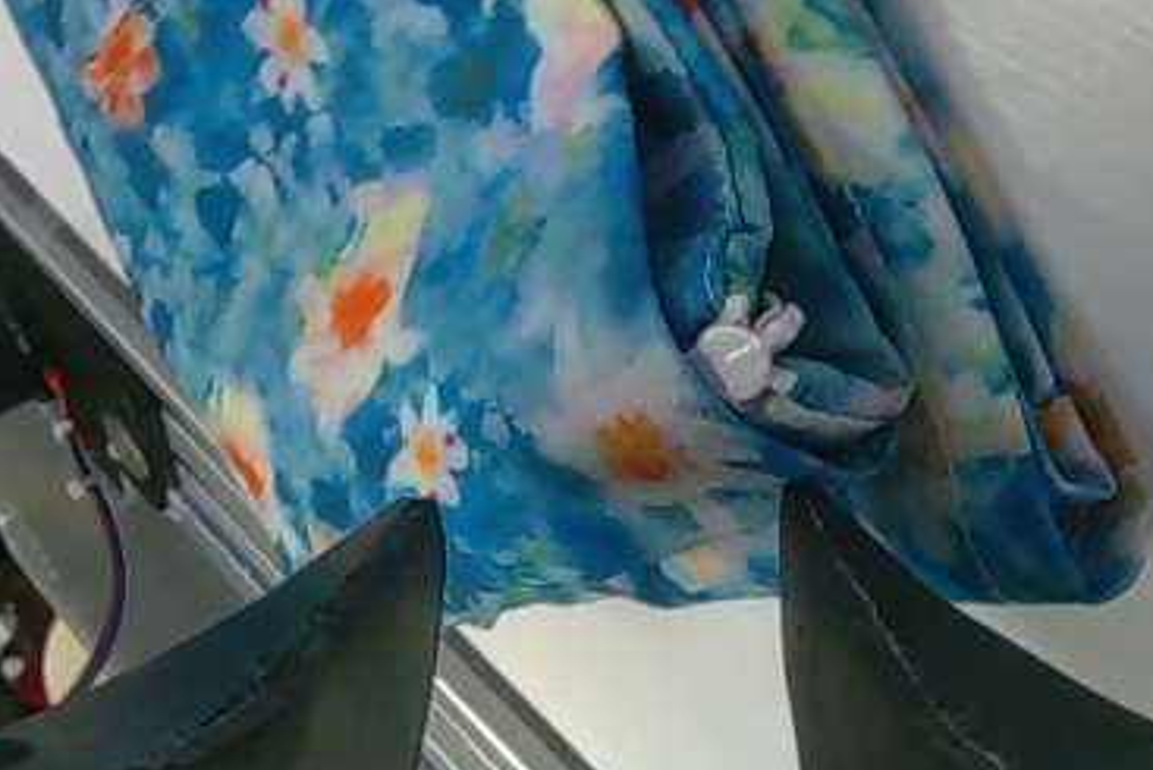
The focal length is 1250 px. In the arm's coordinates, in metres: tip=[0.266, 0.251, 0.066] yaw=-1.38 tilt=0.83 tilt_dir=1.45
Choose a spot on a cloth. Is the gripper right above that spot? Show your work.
Cloth: at (538, 183)
Going straight down, the gripper lands at: (609, 518)
Gap right in the picture ~ -0.022 m
Gap up in the picture ~ 0.033 m
Picture right, in the arm's axes = (cos(yaw), sin(yaw)) = (cos(-1.38), sin(-1.38)) = (0.190, -0.982)
Picture up, in the arm's axes = (-sin(yaw), cos(yaw)) = (0.982, 0.190)
Move = gap right * picture right + gap up * picture up = -0.022 * (0.190, -0.982) + 0.033 * (0.982, 0.190) = (0.028, 0.028) m
New position = tip + move = (0.266, 0.251) + (0.028, 0.028) = (0.294, 0.279) m
Distance to move = sqrt(0.028**2 + 0.028**2) = 0.040 m
Lined up (within 0.02 m)? 0.040 >= 0.02, so no
